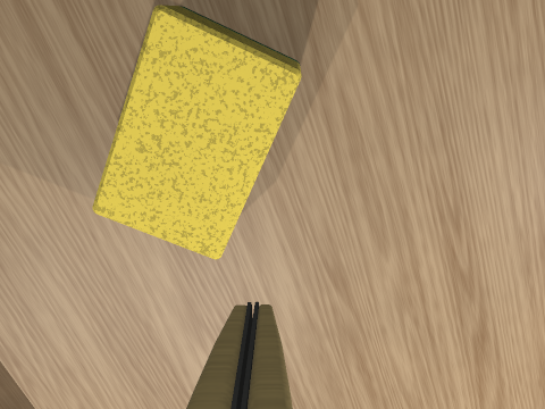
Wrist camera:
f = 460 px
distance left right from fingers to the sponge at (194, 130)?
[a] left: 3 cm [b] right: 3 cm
[a]

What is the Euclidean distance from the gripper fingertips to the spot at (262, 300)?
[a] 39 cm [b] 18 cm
[b]

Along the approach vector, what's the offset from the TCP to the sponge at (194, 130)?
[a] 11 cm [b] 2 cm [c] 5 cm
[a]

